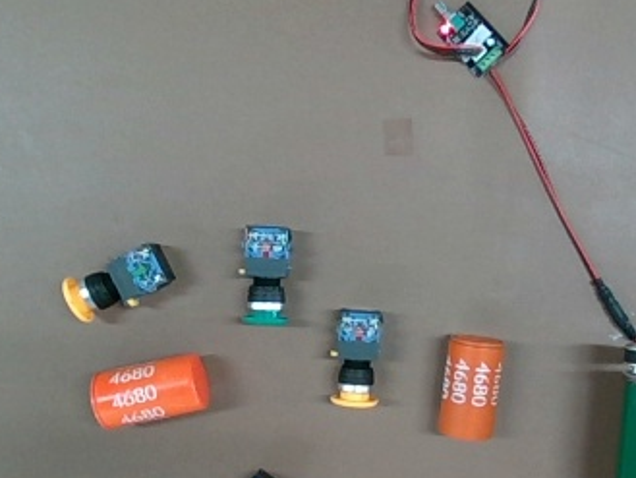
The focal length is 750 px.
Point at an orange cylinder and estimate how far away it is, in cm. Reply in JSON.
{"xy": [165, 388], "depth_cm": 57.8}
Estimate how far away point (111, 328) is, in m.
0.613
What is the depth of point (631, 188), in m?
0.618
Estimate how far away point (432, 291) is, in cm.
62.2
